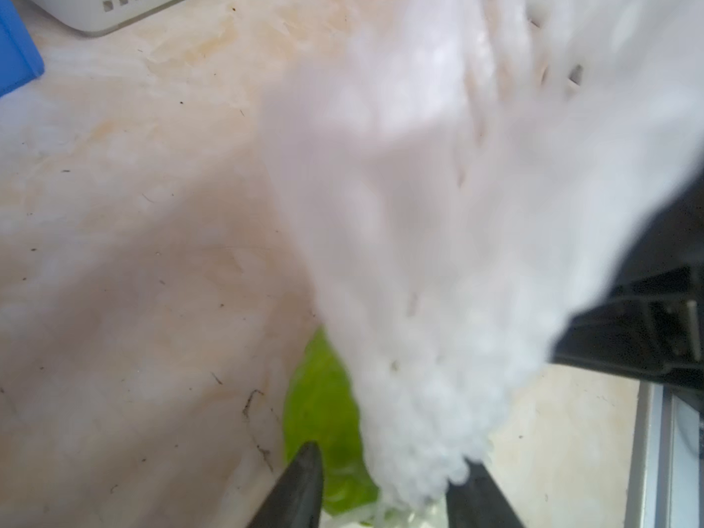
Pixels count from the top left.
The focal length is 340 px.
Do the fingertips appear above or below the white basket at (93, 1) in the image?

Below.

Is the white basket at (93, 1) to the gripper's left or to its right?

Left.

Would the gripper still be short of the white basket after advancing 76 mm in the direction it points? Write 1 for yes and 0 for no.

1

